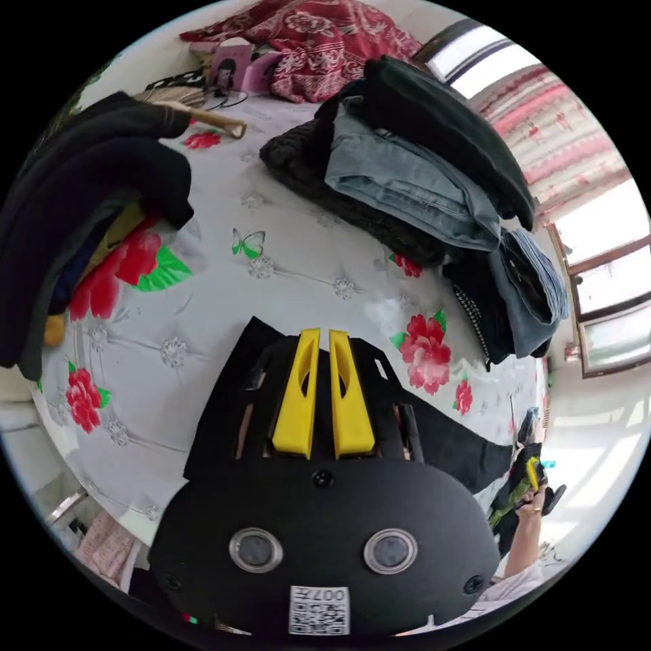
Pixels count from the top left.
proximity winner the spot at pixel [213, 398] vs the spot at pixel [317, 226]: The spot at pixel [213, 398]
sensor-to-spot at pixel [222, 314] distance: 22.0 cm
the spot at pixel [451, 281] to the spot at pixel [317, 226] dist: 37.1 cm
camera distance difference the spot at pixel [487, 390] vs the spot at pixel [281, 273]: 17.6 cm
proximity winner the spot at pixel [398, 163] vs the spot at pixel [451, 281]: The spot at pixel [398, 163]
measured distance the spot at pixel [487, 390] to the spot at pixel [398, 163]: 61.1 cm
